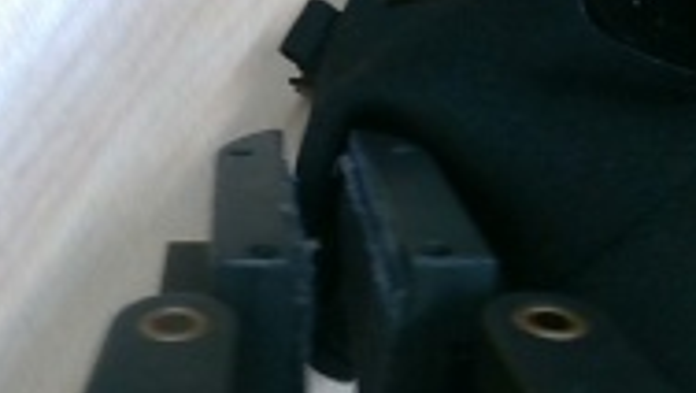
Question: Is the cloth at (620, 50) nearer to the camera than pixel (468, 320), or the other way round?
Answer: pixel (468, 320)

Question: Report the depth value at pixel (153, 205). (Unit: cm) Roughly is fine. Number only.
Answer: 13

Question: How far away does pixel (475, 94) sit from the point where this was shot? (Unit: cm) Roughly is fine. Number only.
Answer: 12

